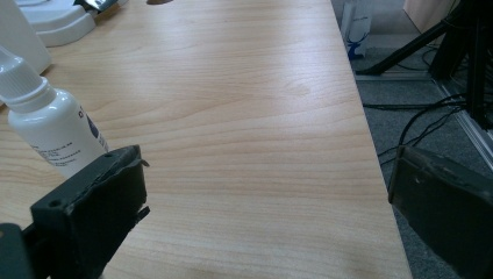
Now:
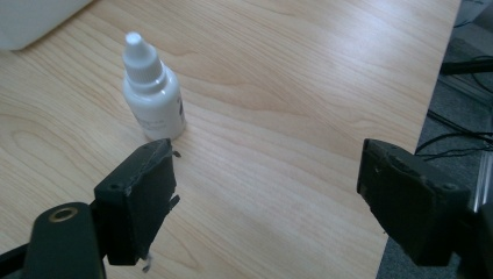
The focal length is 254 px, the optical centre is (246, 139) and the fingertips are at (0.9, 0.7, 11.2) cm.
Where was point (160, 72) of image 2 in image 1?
[40, 82]
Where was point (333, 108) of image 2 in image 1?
[261, 85]
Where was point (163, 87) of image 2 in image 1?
[51, 101]
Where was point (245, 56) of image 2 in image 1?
[163, 84]
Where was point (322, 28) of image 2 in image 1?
[227, 42]
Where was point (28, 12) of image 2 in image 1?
out of view
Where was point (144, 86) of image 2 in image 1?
[21, 98]
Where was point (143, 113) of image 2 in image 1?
[41, 139]
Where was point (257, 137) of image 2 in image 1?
[195, 136]
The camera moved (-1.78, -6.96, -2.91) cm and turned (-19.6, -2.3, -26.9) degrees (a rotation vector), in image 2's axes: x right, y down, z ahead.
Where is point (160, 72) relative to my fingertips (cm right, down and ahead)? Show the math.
In image 1: (40, 82)
Lens distortion: small
With the camera's turn undone = (40, 82) rotated by (19.6, 2.3, 26.9) degrees = (91, -125)
Shift in y = -125 - 72 = -197 px
Pixels from centre = -125 - 139 = -264 px
Depth = (focal length * move down - pixels from centre * move ahead) / shift = (254 * (-6.96) - (-264) * (-2.91)) / (-197) = (-1767.84 - 768.24) / (-197) = -2536.08 / (-197) = 12.9 cm
Right of the camera = (x - centre x) * depth / focal length = (160 - 246) * 12.9 / 254 = -4.4 cm
Down from the camera = (y - centre y) * depth / focal length = (72 - 139) * 12.9 / 254 = -3.4 cm
From the fingertips = (right, down, depth) - fingertips = (-4.4, -3.4, 12.9) - (0.9, 0.7, 11.2) = (-5.3, -4.1, 1.7) cm
Is that point where the fingertips would close? no
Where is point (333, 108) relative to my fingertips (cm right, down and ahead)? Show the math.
In image 1: (261, 85)
Lens distortion: small
With the camera's turn undone = (261, 85) rotated by (19.6, 2.3, 26.9) degrees = (322, 4)
Shift in y = 4 - 108 = -104 px
Pixels from centre = 4 - 139 = -135 px
Depth = (focal length * move down - pixels from centre * move ahead) / shift = (254 * (-6.96) - (-135) * (-2.91)) / (-104) = (-1767.84 - 392.85) / (-104) = -2160.69 / (-104) = 20.8 cm
Right of the camera = (x - centre x) * depth / focal length = (333 - 246) * 20.8 / 254 = 7.1 cm
Down from the camera = (y - centre y) * depth / focal length = (108 - 139) * 20.8 / 254 = -2.5 cm
From the fingertips = (right, down, depth) - fingertips = (7.1, -2.5, 20.8) - (0.9, 0.7, 11.2) = (6.2, -3.2, 9.6) cm
Is that point where the fingertips would close? no
